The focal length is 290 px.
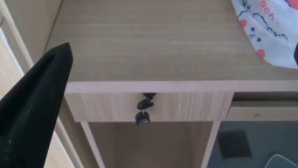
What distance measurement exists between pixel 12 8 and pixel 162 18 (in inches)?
9.98

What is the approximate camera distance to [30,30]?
43.0 cm

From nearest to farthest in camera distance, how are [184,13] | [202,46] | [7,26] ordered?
[7,26]
[202,46]
[184,13]

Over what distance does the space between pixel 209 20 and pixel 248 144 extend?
720 millimetres

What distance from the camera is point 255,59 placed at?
0.46m

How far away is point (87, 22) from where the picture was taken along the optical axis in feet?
1.70

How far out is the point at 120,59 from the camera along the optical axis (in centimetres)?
46.6

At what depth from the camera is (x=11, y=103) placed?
0.10 m

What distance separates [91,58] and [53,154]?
0.28 meters

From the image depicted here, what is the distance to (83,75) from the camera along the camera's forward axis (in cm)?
44.7

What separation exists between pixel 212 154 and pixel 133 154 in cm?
30.9

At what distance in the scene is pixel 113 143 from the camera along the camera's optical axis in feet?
2.92

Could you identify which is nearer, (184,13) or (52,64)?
(52,64)

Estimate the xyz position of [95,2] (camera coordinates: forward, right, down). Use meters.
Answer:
(0.551, -0.102, -0.157)

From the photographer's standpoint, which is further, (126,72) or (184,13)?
(184,13)

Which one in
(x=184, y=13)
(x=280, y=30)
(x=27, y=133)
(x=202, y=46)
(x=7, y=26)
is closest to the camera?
(x=27, y=133)

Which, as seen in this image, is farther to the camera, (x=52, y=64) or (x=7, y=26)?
(x=7, y=26)

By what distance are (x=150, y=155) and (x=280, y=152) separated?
501 mm

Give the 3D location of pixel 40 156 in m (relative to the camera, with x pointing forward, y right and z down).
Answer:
(0.103, -0.038, 0.026)

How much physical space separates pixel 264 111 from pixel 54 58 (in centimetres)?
49.0

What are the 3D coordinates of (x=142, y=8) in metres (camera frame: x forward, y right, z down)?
(0.540, -0.012, -0.142)

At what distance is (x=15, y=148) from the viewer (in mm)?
84

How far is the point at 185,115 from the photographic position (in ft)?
1.77
